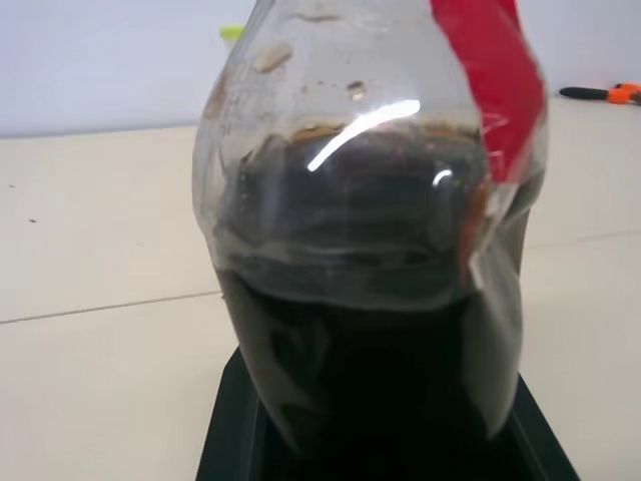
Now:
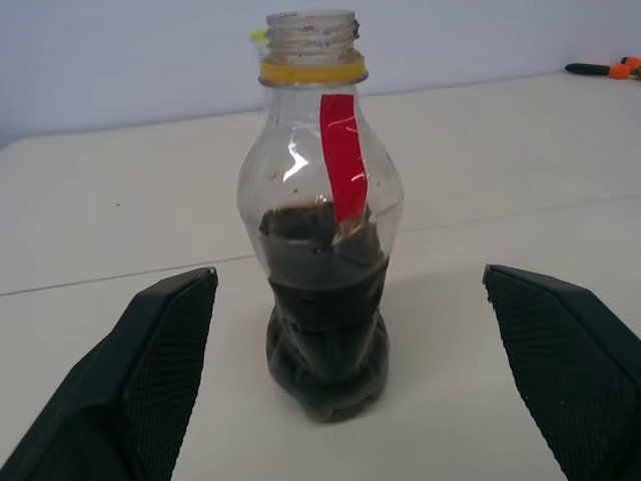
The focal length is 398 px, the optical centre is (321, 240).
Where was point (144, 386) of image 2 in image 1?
on the gripper
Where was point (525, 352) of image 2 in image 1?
on the gripper
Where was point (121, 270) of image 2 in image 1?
[18, 312]
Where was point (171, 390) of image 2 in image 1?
on the gripper
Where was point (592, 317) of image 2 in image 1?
on the gripper
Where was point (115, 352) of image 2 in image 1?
on the gripper
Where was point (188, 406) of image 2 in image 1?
on the gripper
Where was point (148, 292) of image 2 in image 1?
on the gripper
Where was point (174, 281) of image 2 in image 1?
on the gripper
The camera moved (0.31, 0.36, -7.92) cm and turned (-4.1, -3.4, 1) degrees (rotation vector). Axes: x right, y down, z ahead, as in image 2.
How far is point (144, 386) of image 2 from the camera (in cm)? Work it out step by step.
Same point in image 1: it moves with the camera, so can't triangulate
Estimated depth ≈ 6.1 cm
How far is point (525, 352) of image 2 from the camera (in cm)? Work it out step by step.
Same point in image 1: it moves with the camera, so can't triangulate
Estimated depth ≈ 8.4 cm
